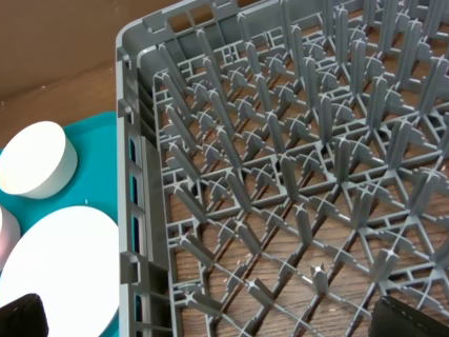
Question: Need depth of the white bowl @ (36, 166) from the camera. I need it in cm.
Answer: about 51.9 cm

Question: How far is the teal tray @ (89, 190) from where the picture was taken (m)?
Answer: about 0.488 m

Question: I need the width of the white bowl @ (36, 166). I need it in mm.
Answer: about 120 mm

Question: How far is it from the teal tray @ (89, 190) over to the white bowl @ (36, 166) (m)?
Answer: about 0.104 m

